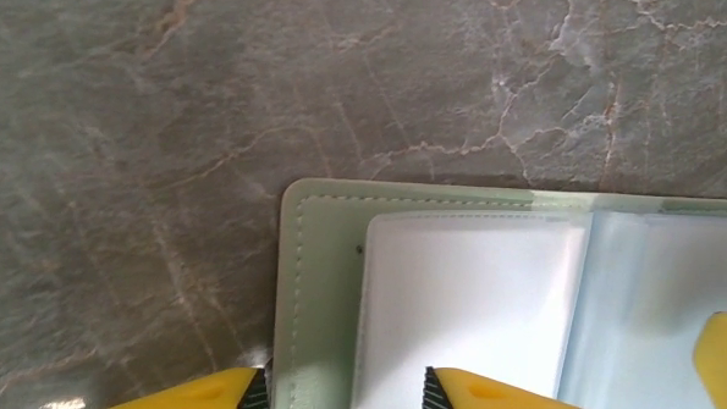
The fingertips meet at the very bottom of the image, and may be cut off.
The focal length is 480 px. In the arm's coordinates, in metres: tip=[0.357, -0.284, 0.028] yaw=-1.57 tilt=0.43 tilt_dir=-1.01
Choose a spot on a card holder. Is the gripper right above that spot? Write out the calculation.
Card holder: at (321, 322)
Where the gripper would land: (325, 361)
Error right in the image ≈ -0.001 m
Error up in the image ≈ 0.009 m
Image right, in the arm's axes = (cos(yaw), sin(yaw)) = (cos(-1.57), sin(-1.57)) = (0.001, -1.000)
Image up, in the arm's axes = (-sin(yaw), cos(yaw)) = (1.000, 0.001)
Move = error right × image right + error up × image up = -0.001 × (0.001, -1.000) + 0.009 × (1.000, 0.001) = (0.009, 0.001) m
Target = tip + move = (0.357, -0.284) + (0.009, 0.001) = (0.366, -0.283) m
Length of the move = √(0.009² + 0.001²) = 0.009 m
Lined up (within 0.02 m)? 0.009 < 0.02, so yes
